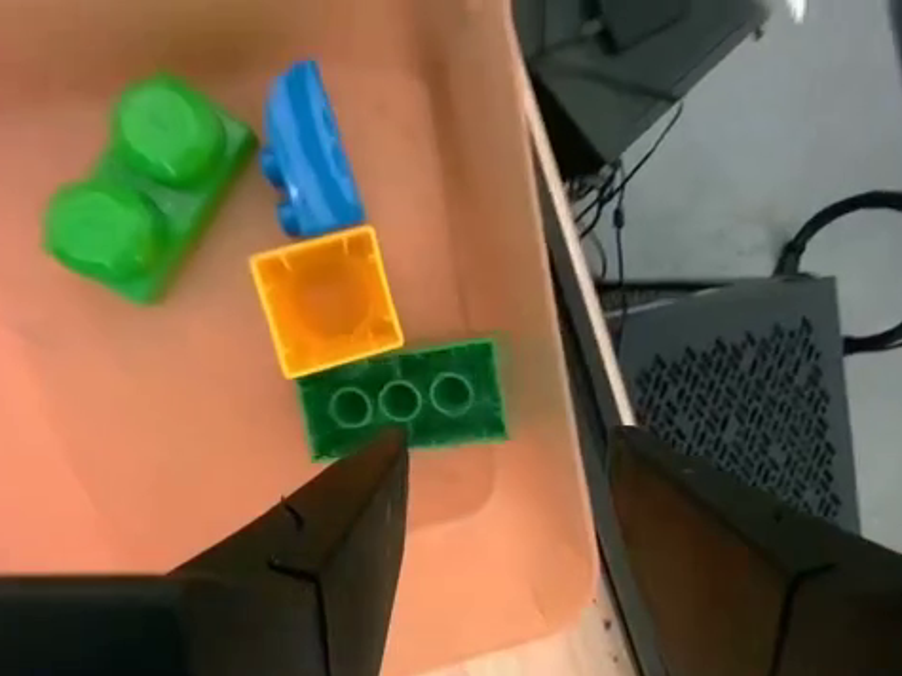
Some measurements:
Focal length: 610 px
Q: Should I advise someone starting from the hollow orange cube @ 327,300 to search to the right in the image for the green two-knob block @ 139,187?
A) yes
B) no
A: B)
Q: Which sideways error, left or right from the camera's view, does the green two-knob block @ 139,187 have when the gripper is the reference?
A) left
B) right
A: A)
